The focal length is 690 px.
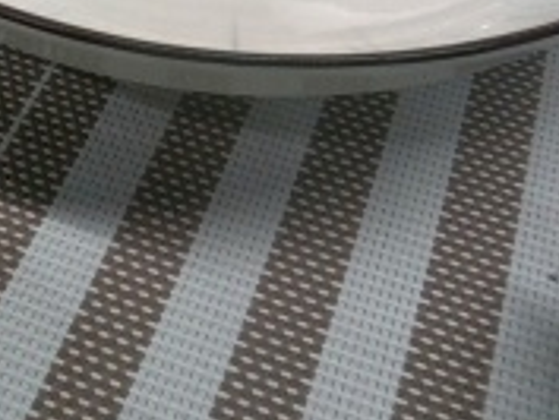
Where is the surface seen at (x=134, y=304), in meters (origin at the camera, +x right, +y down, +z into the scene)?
(-0.021, 0.014, 0.096)

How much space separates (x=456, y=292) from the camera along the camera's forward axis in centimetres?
10.4

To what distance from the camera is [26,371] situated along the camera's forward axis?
90 millimetres

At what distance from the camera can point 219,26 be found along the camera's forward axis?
0.369ft

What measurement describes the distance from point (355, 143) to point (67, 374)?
5.8 cm

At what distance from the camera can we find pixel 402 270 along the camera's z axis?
0.344ft

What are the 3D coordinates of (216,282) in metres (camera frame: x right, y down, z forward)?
(-0.009, 0.011, 0.100)

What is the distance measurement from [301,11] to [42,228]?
0.056 m

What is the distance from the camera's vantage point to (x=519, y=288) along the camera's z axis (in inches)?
4.18

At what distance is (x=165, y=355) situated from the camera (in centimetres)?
9.4

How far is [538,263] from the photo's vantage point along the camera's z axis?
10.8 centimetres

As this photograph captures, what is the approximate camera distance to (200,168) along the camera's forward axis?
108 millimetres

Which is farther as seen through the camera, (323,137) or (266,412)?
(323,137)

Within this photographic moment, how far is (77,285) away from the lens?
9.6cm

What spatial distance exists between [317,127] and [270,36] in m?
0.017

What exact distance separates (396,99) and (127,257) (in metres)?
0.053

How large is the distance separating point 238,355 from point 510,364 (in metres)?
0.037

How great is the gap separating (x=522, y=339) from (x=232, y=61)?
0.189 feet

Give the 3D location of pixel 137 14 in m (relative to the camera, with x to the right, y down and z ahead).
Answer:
(-0.024, -0.033, 0.112)
